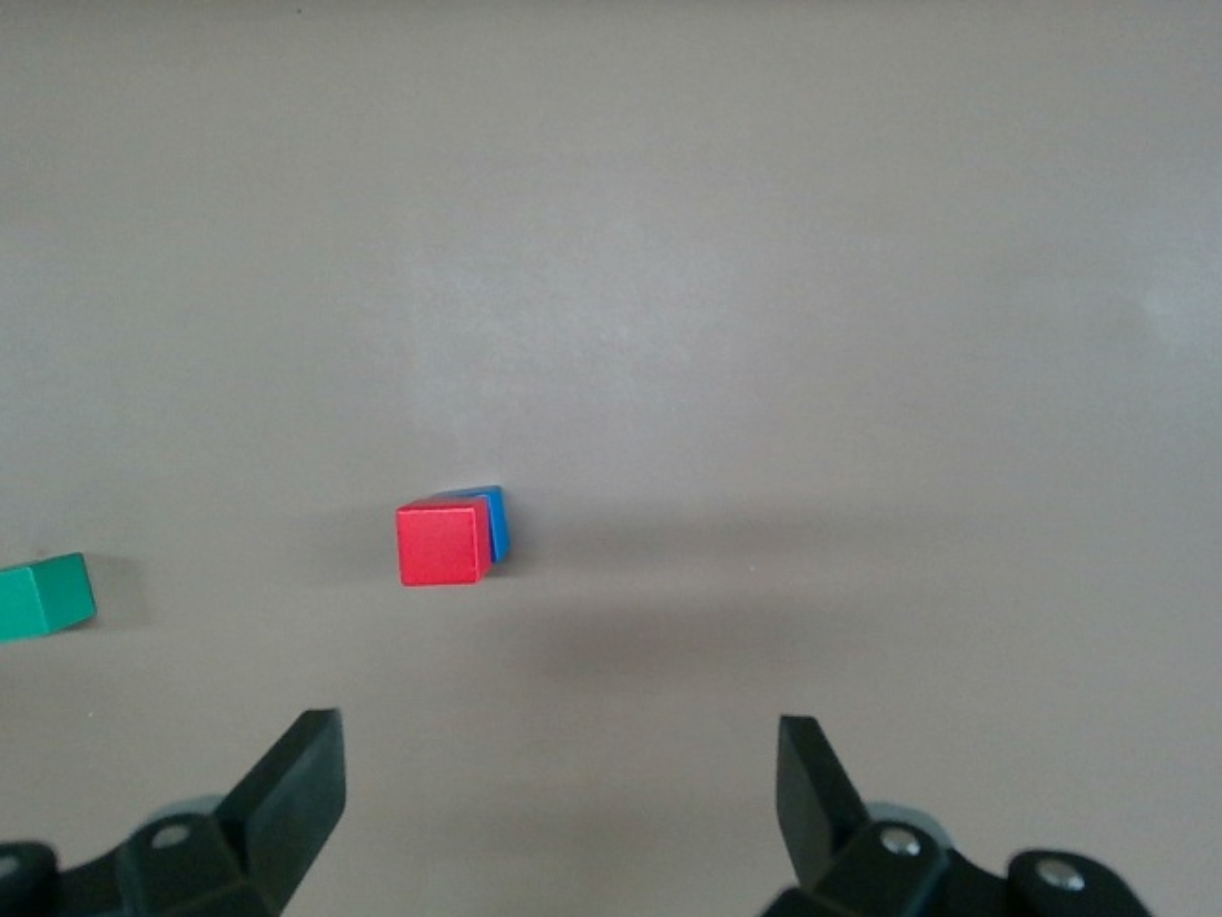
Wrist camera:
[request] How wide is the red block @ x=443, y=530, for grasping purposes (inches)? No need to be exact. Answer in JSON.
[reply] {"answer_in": 2}
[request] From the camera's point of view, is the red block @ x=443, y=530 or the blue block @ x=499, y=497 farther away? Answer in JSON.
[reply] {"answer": "blue block"}
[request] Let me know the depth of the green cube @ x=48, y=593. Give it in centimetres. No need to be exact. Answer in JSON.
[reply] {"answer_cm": 52}
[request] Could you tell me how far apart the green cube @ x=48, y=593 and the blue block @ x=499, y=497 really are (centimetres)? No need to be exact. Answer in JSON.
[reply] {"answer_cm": 32}
